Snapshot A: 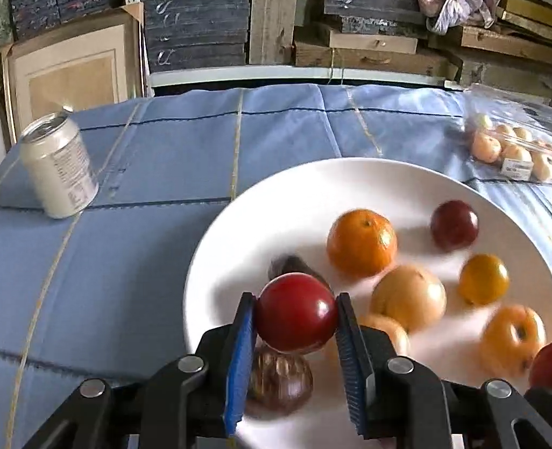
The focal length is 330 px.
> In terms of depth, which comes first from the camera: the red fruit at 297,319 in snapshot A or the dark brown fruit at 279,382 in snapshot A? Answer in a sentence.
Between the red fruit at 297,319 in snapshot A and the dark brown fruit at 279,382 in snapshot A, the one that comes first in depth is the red fruit.
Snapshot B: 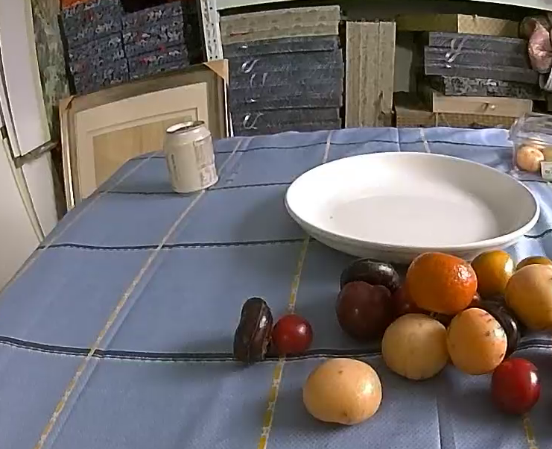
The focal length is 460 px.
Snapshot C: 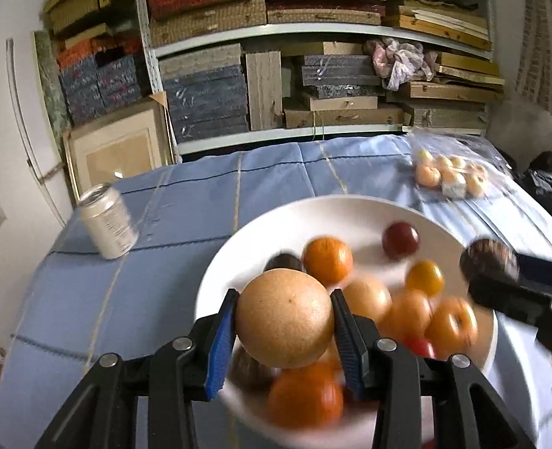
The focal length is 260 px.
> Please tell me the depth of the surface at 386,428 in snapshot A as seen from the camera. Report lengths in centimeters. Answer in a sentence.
The picture puts the surface at 386,428 in snapshot A at a depth of 6.4 cm.
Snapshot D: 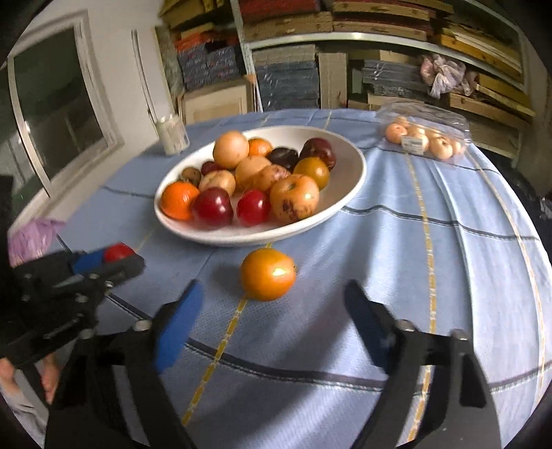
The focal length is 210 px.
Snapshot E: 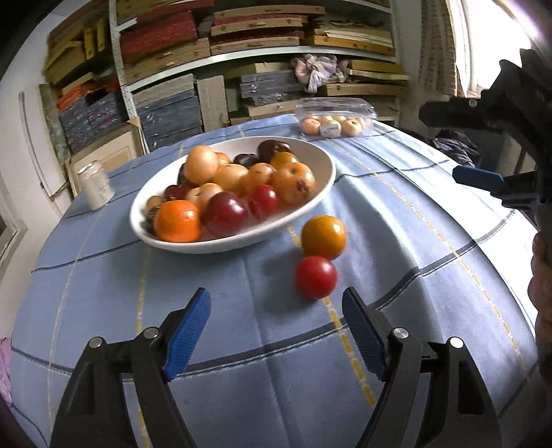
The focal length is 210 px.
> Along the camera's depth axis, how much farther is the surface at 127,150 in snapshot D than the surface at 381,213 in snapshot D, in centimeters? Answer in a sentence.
Compared with the surface at 381,213 in snapshot D, the surface at 127,150 in snapshot D is farther from the lens by 89.1 cm.
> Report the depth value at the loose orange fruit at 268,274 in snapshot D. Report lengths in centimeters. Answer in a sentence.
The loose orange fruit at 268,274 in snapshot D has a depth from the camera of 13.4 cm.
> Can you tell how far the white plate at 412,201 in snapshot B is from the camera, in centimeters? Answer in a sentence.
The white plate at 412,201 in snapshot B sits 49.0 cm from the camera.
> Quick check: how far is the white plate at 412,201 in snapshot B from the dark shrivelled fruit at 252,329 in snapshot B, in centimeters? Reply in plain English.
Straight-line distance, the white plate at 412,201 in snapshot B to the dark shrivelled fruit at 252,329 in snapshot B: 27.7 cm.
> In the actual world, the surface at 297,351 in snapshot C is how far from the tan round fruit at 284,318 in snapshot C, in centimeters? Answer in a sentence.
The segment joining the surface at 297,351 in snapshot C and the tan round fruit at 284,318 in snapshot C has a length of 1.5 cm.
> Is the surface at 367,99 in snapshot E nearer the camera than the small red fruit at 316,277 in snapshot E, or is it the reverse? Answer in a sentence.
Between the surface at 367,99 in snapshot E and the small red fruit at 316,277 in snapshot E, the one closer to the camera is the small red fruit at 316,277 in snapshot E.
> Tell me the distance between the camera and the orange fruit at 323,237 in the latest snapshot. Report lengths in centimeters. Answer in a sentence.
The distance between the lens and the orange fruit at 323,237 in the latest snapshot is 15.3 cm.
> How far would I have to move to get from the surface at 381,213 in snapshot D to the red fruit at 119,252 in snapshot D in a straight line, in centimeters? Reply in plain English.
Straight-line distance, the surface at 381,213 in snapshot D to the red fruit at 119,252 in snapshot D: 24.5 cm.
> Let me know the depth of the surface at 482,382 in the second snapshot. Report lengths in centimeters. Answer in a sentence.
The surface at 482,382 in the second snapshot lies at roughly 25.5 cm from the camera.
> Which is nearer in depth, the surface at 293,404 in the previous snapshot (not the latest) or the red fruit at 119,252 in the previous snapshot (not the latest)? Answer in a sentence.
For the surface at 293,404 in the previous snapshot (not the latest) versus the red fruit at 119,252 in the previous snapshot (not the latest), closer to the camera is the surface at 293,404 in the previous snapshot (not the latest).
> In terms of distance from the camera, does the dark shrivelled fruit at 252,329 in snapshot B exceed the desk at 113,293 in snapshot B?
no
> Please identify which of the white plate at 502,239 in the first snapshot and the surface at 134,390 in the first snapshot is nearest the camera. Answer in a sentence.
Looking at the white plate at 502,239 in the first snapshot and the surface at 134,390 in the first snapshot, the camera sits closer to the surface at 134,390 in the first snapshot.
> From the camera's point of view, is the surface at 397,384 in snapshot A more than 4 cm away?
yes
